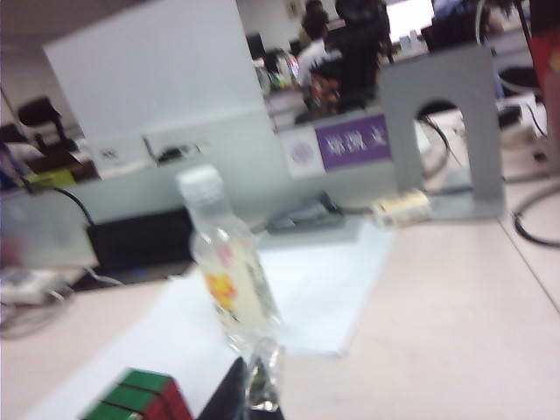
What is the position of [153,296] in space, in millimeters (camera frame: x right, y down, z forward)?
(-203, 135, 616)

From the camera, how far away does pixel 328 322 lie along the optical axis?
43.9 cm

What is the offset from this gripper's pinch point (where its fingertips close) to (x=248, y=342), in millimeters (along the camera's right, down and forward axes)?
(-29, 105, 328)

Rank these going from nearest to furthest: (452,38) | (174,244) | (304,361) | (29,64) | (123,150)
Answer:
(304,361)
(174,244)
(123,150)
(452,38)
(29,64)

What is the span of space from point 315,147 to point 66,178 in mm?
778

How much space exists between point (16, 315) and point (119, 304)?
214 millimetres

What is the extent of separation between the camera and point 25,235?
2.861 ft

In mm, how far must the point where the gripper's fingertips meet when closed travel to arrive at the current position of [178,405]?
288

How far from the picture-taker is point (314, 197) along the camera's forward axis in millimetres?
671

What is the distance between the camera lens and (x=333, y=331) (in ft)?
1.391

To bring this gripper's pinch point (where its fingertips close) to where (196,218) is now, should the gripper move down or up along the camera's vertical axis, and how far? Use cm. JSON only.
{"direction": "up", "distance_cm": 2.8}

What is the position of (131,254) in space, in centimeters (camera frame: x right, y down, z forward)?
(-29.9, 8.9, 77.8)

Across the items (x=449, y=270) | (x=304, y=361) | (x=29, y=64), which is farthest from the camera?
(x=29, y=64)

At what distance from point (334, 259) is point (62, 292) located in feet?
1.595

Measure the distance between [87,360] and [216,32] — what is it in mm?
595

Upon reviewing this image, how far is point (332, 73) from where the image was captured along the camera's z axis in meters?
3.032

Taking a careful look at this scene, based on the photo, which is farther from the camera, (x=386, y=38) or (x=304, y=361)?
(x=386, y=38)

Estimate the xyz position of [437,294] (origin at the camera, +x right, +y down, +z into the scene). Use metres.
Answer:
(0.166, 0.093, 0.434)

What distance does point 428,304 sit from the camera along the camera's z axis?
16.66 inches

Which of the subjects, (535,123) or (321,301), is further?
(535,123)

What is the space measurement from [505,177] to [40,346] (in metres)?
0.763

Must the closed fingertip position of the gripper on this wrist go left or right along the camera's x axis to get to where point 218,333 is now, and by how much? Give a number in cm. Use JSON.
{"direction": "left", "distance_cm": 7.1}

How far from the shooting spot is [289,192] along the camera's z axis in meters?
0.711

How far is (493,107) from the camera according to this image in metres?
0.539

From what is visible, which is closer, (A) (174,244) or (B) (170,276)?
(B) (170,276)

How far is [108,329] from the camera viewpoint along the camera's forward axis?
0.561m

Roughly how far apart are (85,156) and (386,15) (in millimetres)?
1147
